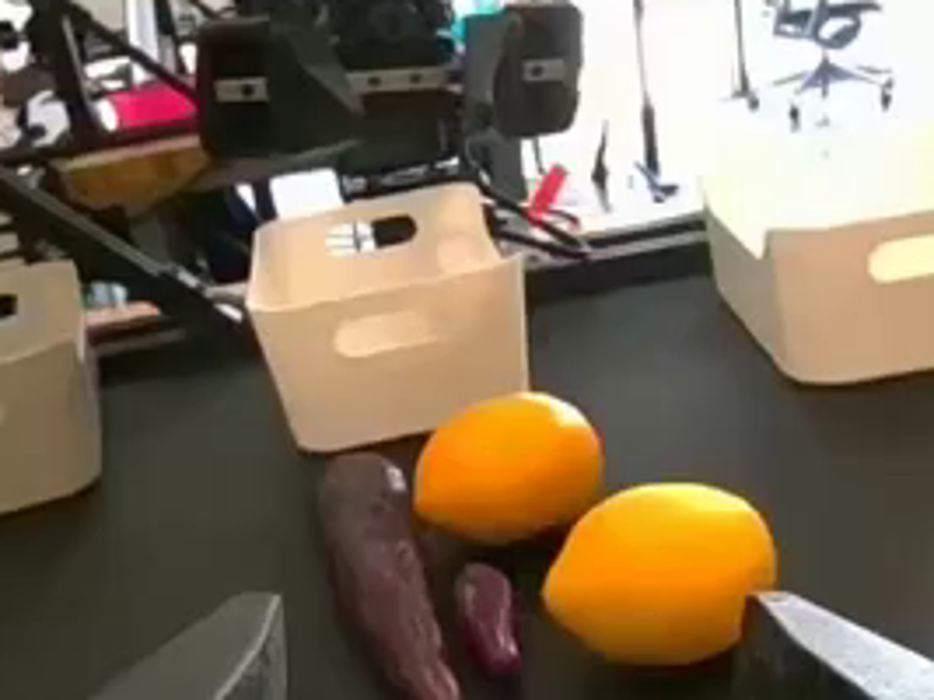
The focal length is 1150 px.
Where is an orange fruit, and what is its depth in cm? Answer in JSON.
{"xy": [512, 456], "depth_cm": 43.9}
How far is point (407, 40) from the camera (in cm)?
53.7
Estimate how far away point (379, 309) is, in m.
0.539
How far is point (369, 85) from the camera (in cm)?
53.3
